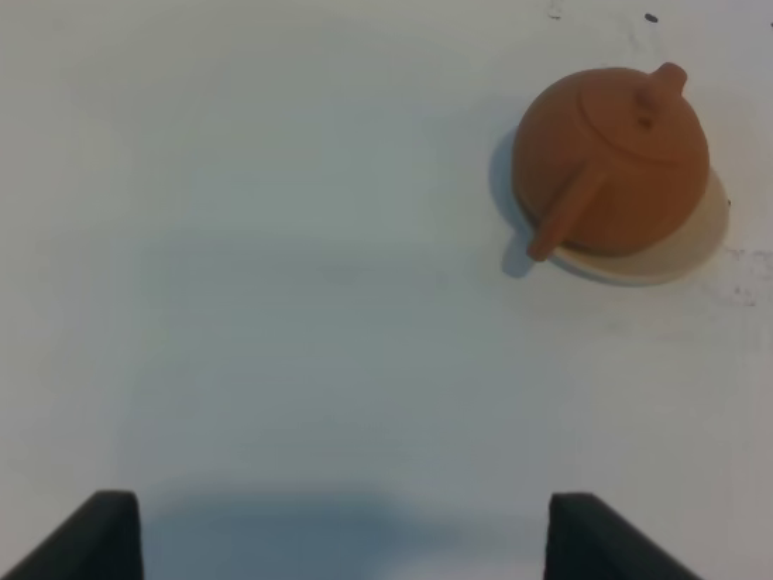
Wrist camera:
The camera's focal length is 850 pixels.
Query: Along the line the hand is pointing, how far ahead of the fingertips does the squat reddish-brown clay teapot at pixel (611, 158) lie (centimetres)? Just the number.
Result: 28.3
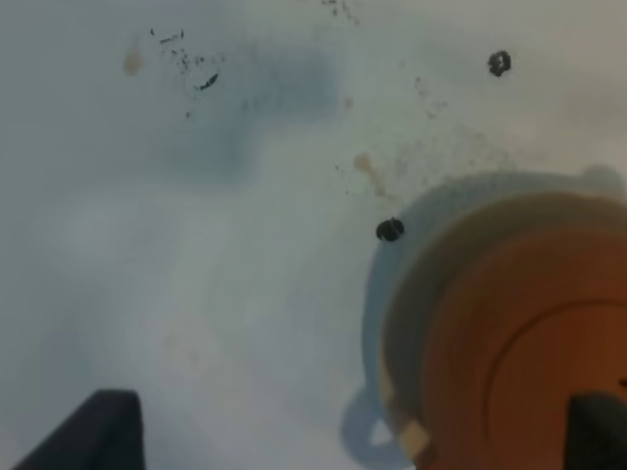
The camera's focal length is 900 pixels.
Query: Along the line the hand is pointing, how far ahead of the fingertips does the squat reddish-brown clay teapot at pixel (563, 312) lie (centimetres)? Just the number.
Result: 9.7
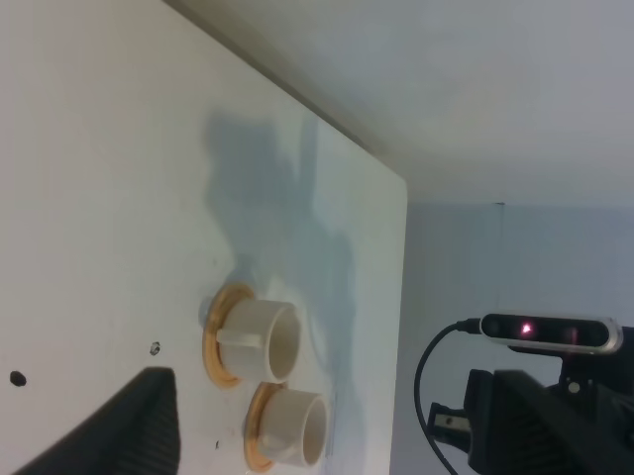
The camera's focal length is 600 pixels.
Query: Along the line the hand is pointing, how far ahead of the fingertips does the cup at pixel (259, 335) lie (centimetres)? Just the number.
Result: 22.4
